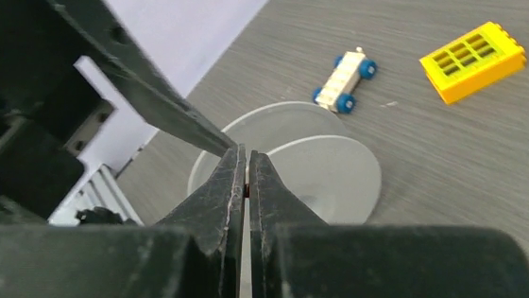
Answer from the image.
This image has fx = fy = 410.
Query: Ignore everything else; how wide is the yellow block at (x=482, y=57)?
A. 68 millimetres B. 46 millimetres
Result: A
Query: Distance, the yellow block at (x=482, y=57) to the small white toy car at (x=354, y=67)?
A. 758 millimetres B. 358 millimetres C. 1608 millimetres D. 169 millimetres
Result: D
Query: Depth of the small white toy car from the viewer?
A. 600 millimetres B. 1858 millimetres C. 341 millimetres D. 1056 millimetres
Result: A
